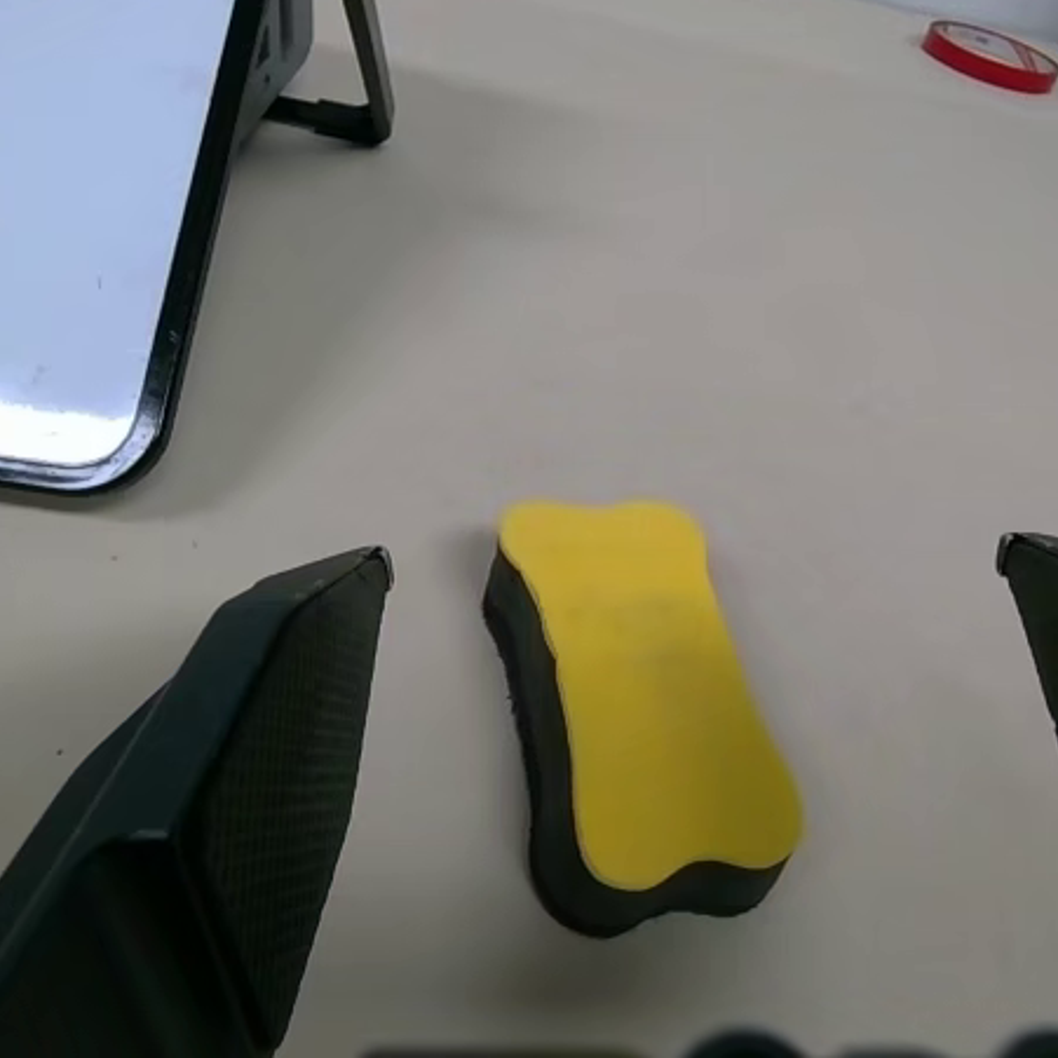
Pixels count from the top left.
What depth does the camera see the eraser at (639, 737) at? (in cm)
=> 12.7
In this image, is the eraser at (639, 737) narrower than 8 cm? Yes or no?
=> Yes.
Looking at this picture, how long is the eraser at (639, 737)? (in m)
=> 0.065
